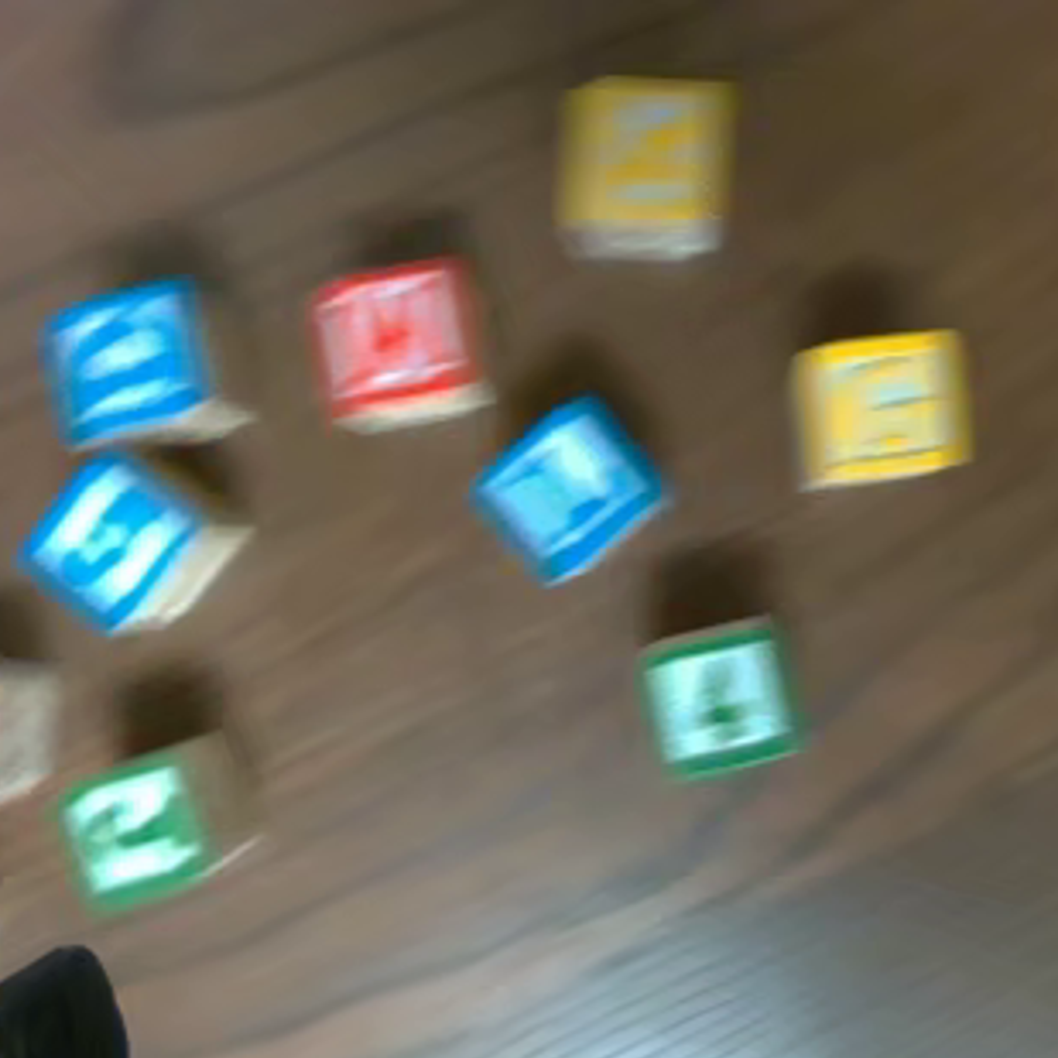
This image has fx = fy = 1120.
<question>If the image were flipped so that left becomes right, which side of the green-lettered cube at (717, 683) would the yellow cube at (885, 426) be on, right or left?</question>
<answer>left</answer>
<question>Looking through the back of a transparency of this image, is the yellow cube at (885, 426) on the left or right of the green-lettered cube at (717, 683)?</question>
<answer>left</answer>
